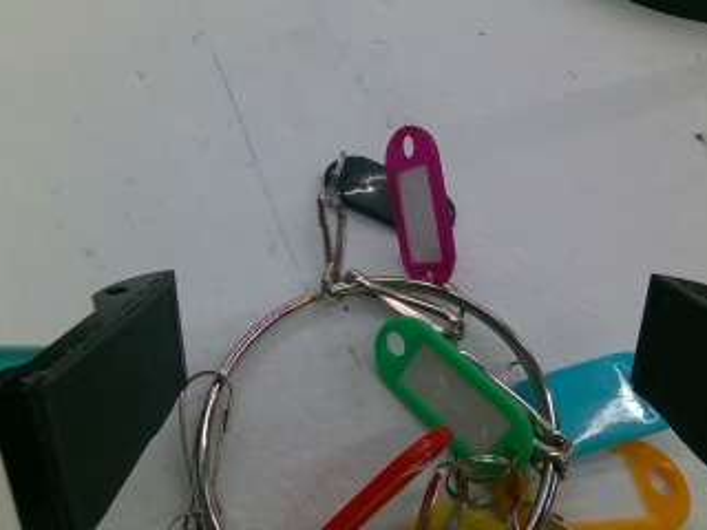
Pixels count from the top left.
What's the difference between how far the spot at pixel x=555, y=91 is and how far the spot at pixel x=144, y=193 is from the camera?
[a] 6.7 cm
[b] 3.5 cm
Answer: [b] 3.5 cm
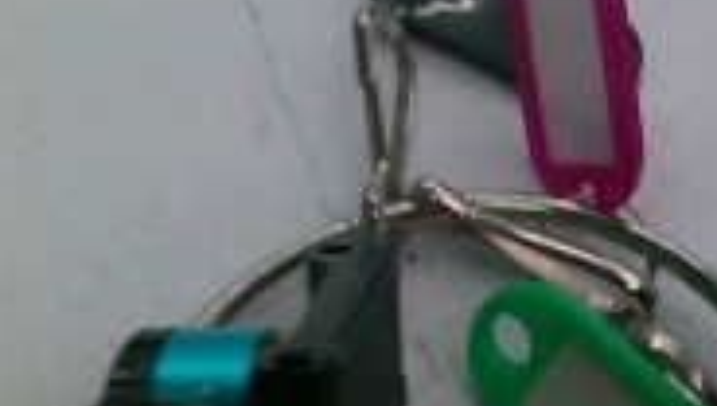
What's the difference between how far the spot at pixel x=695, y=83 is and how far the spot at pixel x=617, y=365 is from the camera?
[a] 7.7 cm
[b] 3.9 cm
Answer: [b] 3.9 cm
